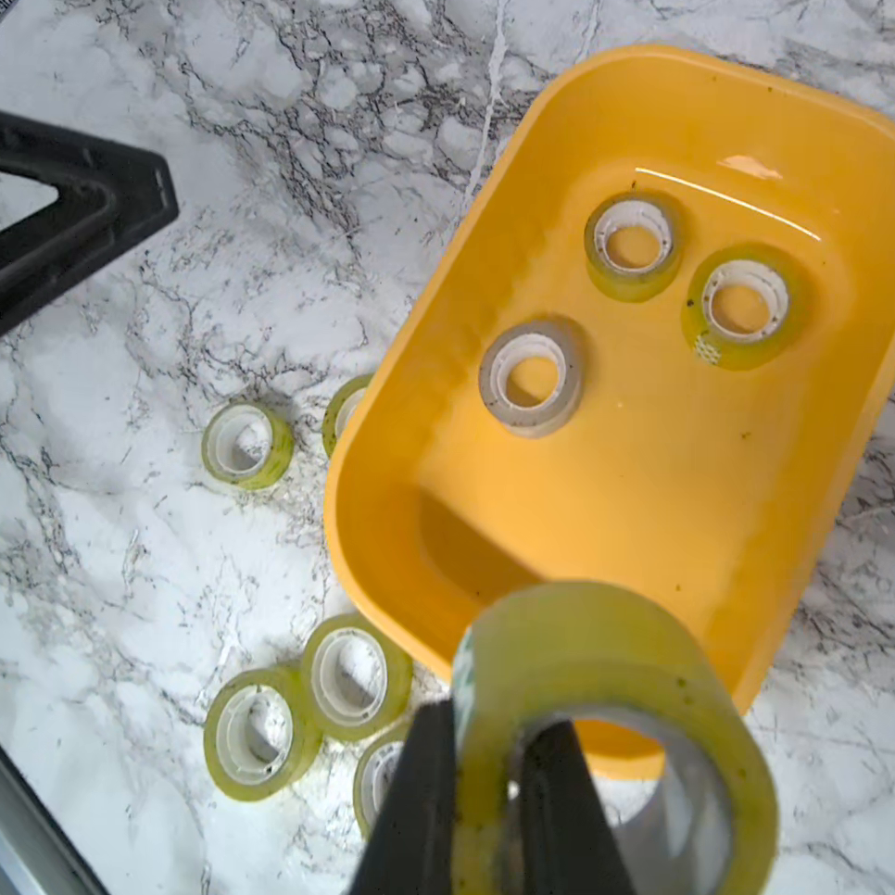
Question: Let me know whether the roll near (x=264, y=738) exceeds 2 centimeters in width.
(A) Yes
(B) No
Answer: A

